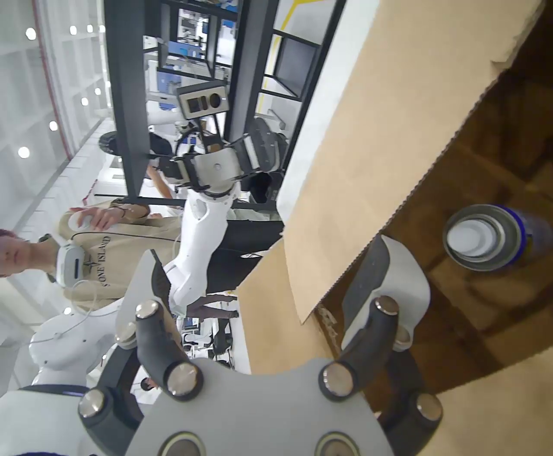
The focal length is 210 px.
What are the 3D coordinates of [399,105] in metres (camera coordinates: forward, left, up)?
(0.111, -0.074, 0.071)

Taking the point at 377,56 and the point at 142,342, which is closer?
the point at 142,342

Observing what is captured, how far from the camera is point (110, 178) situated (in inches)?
173.20

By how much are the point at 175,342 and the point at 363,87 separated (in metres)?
0.182

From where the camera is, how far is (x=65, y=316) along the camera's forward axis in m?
0.424

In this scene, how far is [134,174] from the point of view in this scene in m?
0.618

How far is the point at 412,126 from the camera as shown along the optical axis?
0.104 meters

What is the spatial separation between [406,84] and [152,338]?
0.166 meters

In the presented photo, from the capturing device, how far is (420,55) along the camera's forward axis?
9.7 centimetres

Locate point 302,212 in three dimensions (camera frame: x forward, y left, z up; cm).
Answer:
(21.9, -3.5, 1.8)

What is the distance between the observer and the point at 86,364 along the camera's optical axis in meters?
0.409

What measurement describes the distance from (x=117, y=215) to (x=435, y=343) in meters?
0.982

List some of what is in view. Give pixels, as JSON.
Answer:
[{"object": "white cap", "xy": [484, 237]}]

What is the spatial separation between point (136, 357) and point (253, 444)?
0.054 meters

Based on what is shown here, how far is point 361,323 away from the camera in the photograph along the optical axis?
7.2cm

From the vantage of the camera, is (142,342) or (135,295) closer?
(142,342)

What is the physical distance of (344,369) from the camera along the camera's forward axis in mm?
57

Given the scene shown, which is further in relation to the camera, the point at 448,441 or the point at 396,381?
the point at 448,441
